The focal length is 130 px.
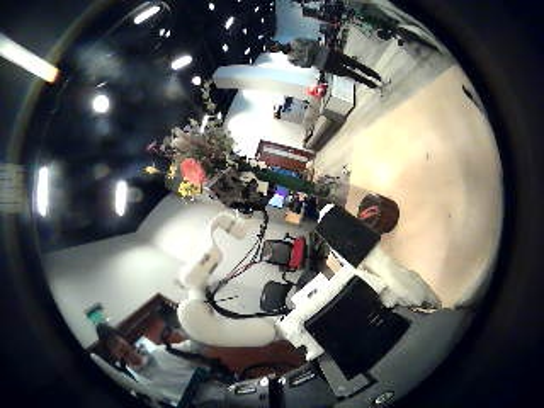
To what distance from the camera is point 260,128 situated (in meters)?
4.232

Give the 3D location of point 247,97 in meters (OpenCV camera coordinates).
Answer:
(-0.811, -4.070, 4.155)

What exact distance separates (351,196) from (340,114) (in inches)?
115.67

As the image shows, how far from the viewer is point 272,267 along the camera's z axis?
2.119 m

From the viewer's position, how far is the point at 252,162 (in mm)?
356

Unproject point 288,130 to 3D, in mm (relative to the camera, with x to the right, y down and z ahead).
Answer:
(728, -2559, 4237)

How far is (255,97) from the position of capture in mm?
4143

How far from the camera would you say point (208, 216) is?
2739mm

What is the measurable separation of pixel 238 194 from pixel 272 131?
182.98 inches

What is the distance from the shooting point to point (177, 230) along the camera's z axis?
7.305 ft

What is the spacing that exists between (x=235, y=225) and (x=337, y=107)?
116.07 inches

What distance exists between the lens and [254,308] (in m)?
1.491

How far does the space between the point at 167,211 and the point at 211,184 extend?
3.182 m

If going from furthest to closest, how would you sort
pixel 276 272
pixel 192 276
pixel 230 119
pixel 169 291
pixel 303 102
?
pixel 230 119, pixel 303 102, pixel 276 272, pixel 169 291, pixel 192 276

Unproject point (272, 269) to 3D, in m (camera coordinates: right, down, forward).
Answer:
(0.086, 1.204, 2.094)

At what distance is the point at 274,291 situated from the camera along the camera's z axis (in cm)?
139.6

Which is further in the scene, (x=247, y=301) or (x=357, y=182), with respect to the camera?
(x=247, y=301)

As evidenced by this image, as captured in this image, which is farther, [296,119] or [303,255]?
[296,119]

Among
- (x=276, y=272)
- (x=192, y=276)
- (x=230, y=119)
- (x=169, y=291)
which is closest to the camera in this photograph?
(x=192, y=276)

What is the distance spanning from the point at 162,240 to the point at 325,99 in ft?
14.110

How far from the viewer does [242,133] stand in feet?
13.904

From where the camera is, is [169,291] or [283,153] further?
[283,153]

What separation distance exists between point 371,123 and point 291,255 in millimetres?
2489
